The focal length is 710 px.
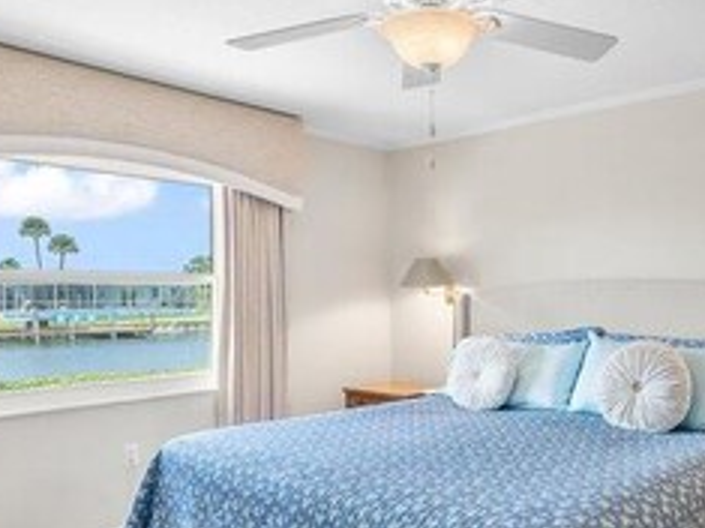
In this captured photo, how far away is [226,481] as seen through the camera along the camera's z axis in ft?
8.27

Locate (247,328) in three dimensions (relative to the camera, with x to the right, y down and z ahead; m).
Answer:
(-0.58, 0.43, 4.59)

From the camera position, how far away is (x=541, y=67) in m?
3.57

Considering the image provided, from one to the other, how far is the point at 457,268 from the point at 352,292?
816 mm

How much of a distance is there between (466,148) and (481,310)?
45.7 inches

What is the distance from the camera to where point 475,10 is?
2.32 m

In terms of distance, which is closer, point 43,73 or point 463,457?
point 463,457

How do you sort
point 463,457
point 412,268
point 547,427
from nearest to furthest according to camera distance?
point 463,457
point 547,427
point 412,268

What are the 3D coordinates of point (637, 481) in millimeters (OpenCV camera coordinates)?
(890, 673, 2009)

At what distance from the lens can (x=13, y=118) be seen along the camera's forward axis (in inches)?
147

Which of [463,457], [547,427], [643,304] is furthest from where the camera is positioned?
[643,304]

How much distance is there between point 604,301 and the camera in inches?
155

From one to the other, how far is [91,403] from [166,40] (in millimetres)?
1965

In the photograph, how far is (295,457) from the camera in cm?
257

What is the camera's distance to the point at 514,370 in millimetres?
3512

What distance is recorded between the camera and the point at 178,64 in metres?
3.88

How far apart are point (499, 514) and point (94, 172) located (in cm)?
319

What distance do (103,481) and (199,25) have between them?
248 cm

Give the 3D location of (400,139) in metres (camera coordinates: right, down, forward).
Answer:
(0.43, -0.89, 5.29)

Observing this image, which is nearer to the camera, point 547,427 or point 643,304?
point 547,427

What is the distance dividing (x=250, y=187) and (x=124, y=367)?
127 centimetres

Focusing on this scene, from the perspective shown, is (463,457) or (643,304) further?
(643,304)

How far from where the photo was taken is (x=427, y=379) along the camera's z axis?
515 cm
